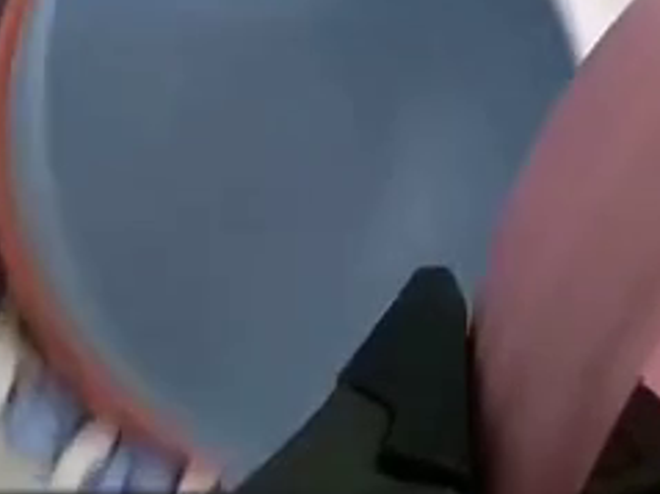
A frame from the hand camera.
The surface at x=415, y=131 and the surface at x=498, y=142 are 0.8 inches apart.
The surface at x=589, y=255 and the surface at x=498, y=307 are 0.5 inches apart.
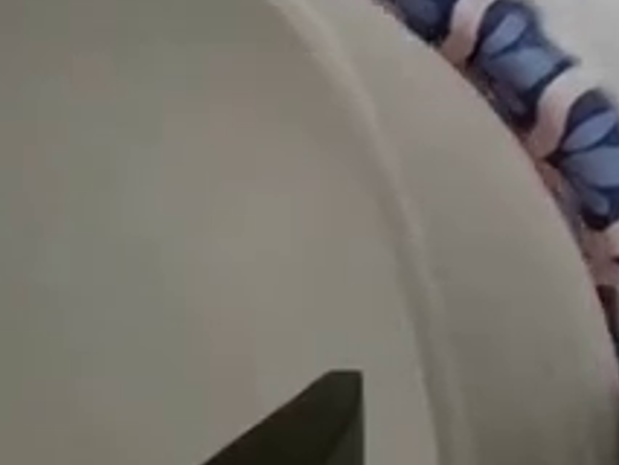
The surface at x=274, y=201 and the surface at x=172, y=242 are 0.8 inches apart.
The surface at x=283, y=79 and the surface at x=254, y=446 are 2.6 inches apart.
